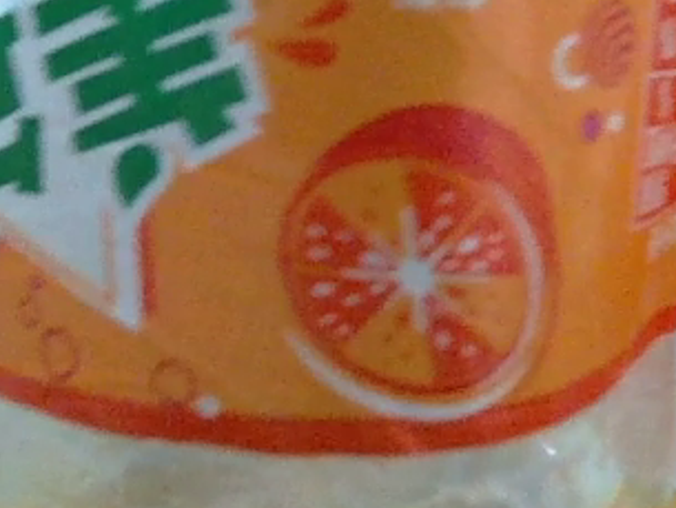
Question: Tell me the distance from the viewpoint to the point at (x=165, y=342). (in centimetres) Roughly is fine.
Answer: 6 cm

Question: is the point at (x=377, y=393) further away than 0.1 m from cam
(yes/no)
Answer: no

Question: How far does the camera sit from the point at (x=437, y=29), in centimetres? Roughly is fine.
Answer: 5 cm

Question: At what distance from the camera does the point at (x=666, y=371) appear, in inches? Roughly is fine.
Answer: 4 in

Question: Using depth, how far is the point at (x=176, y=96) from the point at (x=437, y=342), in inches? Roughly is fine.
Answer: 1 in

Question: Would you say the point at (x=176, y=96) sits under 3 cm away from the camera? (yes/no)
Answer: no

